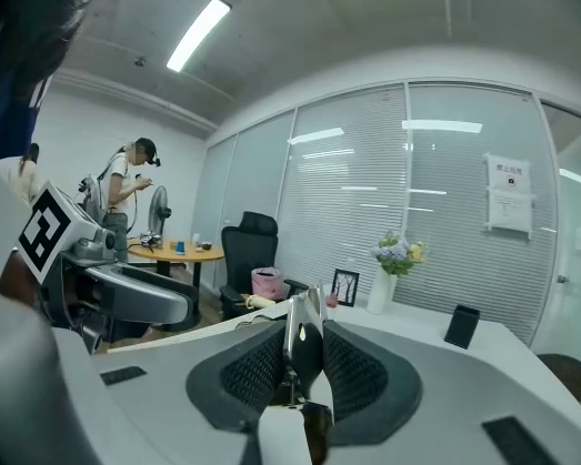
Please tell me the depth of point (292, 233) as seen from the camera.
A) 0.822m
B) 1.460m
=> B) 1.460m
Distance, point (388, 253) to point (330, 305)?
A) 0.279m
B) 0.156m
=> A) 0.279m
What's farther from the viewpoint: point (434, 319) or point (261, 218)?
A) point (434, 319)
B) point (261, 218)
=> B) point (261, 218)
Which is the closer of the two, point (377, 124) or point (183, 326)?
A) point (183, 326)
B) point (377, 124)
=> B) point (377, 124)
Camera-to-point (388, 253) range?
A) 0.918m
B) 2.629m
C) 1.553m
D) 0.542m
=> D) 0.542m
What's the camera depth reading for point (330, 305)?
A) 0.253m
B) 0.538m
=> B) 0.538m
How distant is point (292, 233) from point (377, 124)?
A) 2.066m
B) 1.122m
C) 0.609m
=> B) 1.122m
